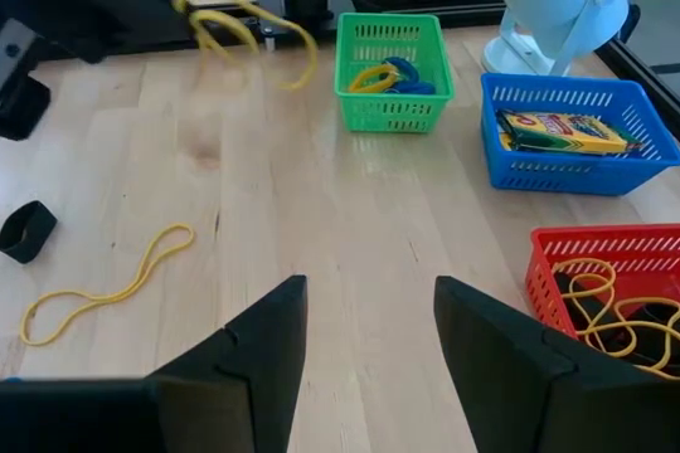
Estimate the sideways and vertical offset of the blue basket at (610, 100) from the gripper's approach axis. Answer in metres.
right 0.262 m; up 0.029 m
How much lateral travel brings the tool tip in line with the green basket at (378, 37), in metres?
right 0.036 m
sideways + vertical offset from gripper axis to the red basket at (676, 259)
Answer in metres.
right 0.257 m; down 0.084 m
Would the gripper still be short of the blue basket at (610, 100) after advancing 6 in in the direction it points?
yep
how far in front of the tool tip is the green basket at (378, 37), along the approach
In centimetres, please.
43.7 cm
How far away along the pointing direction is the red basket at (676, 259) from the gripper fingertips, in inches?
7.7 in
